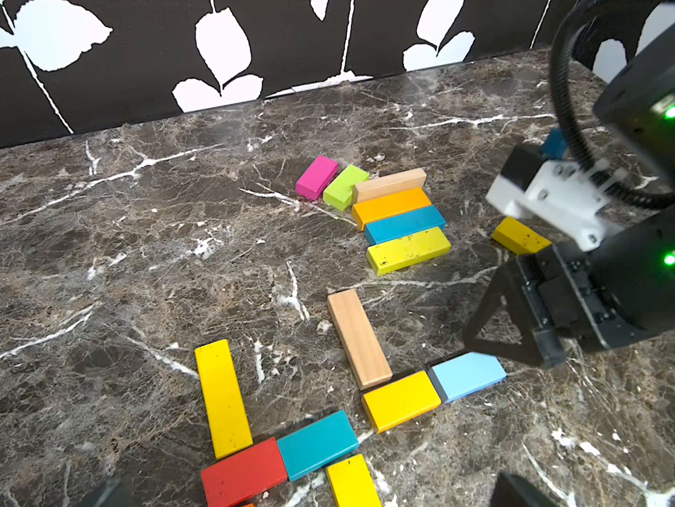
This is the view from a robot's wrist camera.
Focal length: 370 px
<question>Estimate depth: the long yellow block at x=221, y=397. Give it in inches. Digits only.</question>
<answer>12.2</answer>
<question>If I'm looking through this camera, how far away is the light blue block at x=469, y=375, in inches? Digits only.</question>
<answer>12.7</answer>
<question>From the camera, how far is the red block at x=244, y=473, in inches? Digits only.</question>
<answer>10.9</answer>
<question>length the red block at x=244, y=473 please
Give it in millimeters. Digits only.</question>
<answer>59</answer>
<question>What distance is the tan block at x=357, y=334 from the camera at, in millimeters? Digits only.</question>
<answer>343</answer>
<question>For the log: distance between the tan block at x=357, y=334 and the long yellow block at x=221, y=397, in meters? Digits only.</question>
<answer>0.130</answer>
